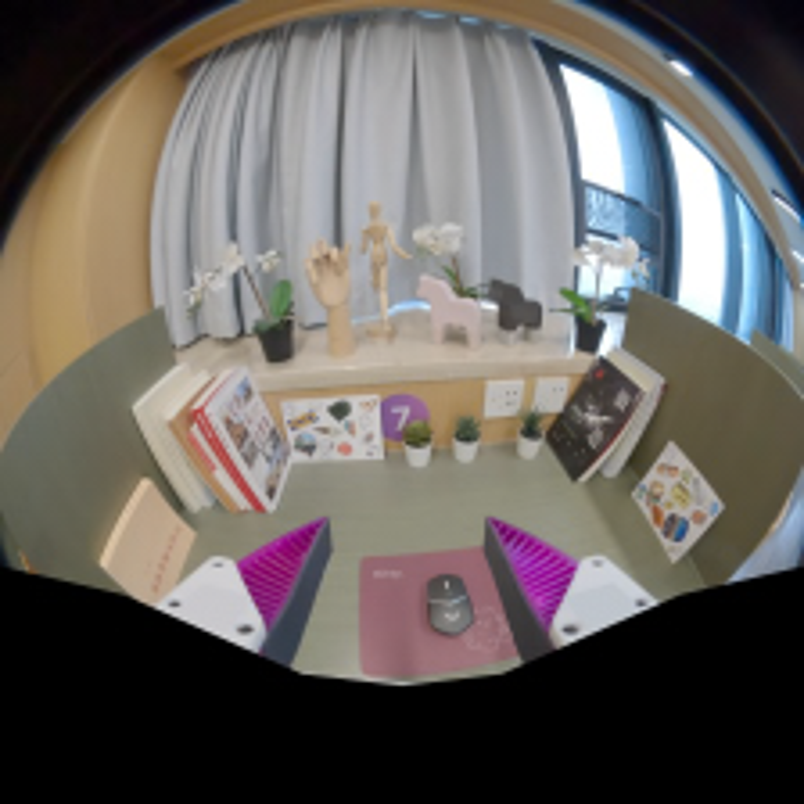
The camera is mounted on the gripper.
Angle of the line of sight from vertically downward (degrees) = 60
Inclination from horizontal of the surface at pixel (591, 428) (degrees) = 65
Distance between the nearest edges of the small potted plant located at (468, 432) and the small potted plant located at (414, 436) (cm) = 5.8
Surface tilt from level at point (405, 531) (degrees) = 0
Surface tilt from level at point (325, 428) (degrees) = 80
